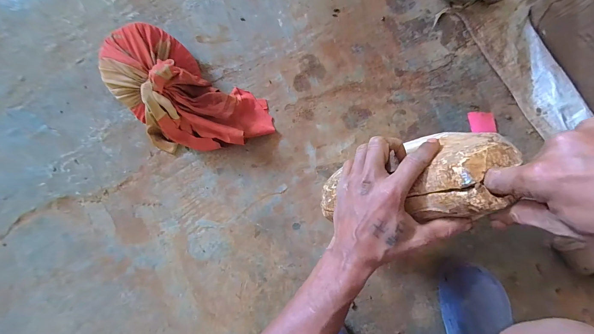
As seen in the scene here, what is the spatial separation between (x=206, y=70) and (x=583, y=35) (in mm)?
681

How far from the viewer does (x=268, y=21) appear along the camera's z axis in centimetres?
51.4

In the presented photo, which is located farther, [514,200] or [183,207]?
[183,207]

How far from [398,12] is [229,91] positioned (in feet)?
1.238

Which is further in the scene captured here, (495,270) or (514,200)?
(495,270)

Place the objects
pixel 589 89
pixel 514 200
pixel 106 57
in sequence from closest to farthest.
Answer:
1. pixel 514 200
2. pixel 106 57
3. pixel 589 89

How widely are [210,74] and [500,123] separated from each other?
575mm

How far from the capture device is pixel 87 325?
0.485 meters

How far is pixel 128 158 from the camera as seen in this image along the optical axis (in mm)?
497

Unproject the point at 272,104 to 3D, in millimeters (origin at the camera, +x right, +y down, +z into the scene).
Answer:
(-48, -122, 507)

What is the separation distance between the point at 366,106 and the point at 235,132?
0.260 meters

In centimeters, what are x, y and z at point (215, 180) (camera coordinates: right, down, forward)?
(-15.5, 2.5, 49.3)

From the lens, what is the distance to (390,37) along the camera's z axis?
523 millimetres

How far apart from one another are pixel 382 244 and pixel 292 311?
122 mm

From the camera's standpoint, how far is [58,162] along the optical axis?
0.480m

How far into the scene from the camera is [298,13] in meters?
0.519

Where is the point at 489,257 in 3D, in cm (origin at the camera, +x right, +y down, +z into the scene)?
(36.1, 17.0, 48.4)

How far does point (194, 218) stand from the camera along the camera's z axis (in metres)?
0.487

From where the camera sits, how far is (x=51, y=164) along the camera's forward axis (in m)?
0.481

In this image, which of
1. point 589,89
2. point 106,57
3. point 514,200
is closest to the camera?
point 514,200

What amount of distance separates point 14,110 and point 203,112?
1.186 ft

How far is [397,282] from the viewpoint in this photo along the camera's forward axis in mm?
486

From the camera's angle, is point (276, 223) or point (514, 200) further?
point (276, 223)
